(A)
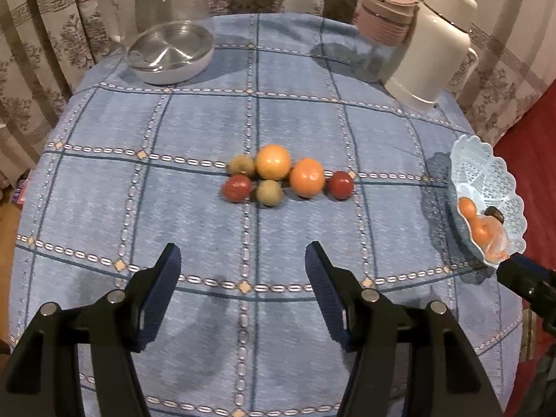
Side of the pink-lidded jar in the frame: right.
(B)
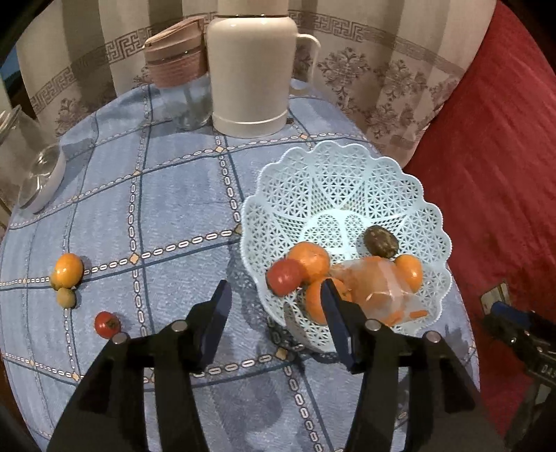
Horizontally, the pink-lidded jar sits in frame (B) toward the left.
